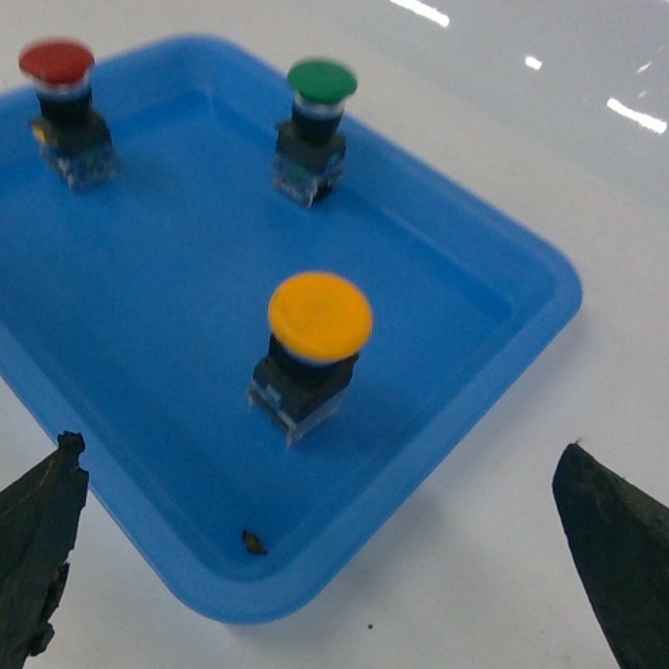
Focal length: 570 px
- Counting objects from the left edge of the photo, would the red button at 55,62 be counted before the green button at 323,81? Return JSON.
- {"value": "yes"}
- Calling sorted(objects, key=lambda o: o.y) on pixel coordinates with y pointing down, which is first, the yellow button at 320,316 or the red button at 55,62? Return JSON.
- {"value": "the red button"}
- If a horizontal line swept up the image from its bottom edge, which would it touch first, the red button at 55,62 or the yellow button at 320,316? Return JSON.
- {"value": "the yellow button"}
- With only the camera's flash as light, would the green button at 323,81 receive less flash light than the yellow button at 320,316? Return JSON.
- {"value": "yes"}
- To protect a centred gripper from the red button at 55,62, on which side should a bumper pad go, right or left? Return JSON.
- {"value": "left"}
